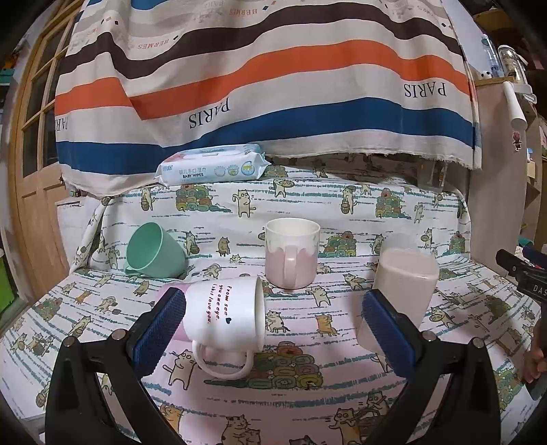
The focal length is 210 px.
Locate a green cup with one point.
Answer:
[151, 250]

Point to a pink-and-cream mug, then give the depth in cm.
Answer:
(291,254), 28.6 cm

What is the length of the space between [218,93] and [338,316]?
48.4cm

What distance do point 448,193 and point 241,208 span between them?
0.527m

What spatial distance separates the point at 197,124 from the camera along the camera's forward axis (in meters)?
0.420

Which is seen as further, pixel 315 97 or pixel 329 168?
pixel 329 168

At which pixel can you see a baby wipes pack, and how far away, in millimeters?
[212,166], 352 millimeters

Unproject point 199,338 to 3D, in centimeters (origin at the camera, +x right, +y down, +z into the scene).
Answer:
(-7.0, 10.4, 17.3)

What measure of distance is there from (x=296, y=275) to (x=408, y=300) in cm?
17.1

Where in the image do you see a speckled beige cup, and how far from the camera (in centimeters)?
(399,288), 15.7 centimeters

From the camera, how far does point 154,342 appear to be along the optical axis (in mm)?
69

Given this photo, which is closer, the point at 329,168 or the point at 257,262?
the point at 257,262

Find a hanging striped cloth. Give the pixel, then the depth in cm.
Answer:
(273, 85), 35.9 cm

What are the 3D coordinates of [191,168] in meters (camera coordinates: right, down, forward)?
(-0.147, -0.108, 0.350)

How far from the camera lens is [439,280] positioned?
0.305 meters

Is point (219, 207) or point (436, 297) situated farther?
point (219, 207)

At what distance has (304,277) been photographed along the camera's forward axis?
0.307 metres

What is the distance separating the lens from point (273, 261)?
1.004ft

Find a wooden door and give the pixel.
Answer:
(31, 170)

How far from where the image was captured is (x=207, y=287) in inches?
7.46

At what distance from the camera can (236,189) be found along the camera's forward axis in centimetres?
37.0

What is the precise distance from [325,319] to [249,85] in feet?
1.467

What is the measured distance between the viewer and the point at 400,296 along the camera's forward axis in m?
0.157
